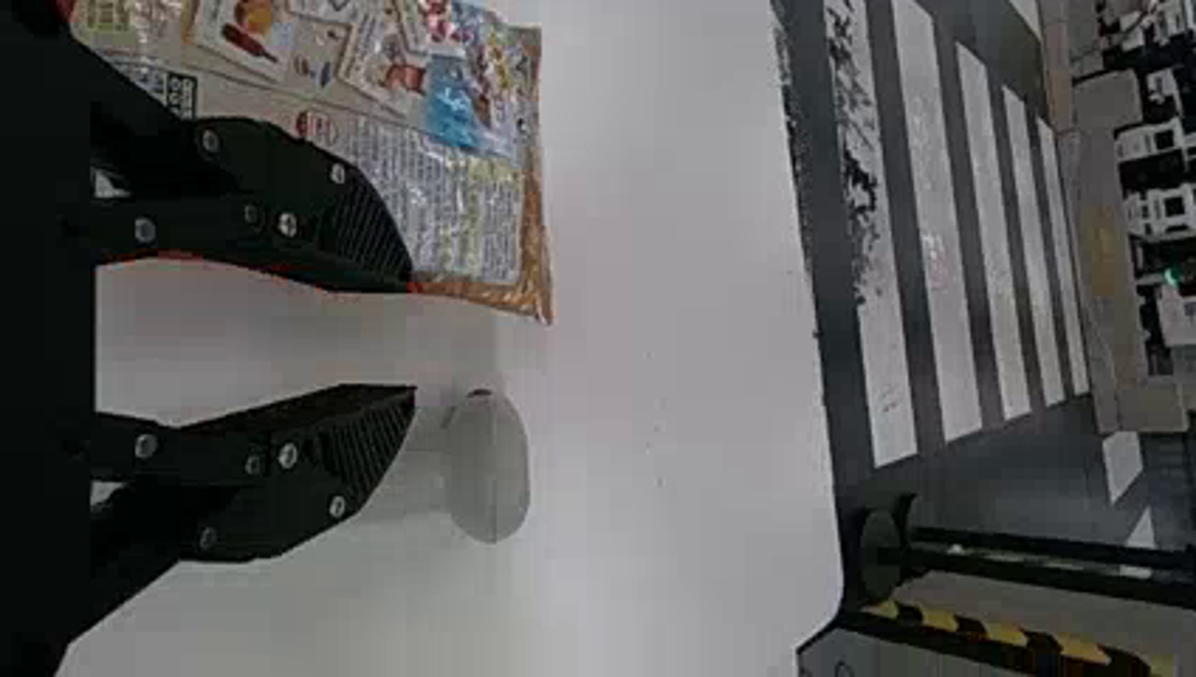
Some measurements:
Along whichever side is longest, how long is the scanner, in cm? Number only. 6.5
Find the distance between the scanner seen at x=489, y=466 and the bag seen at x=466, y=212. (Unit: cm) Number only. 11.9
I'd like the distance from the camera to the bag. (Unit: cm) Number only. 28.9
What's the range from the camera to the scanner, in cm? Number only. 25.4
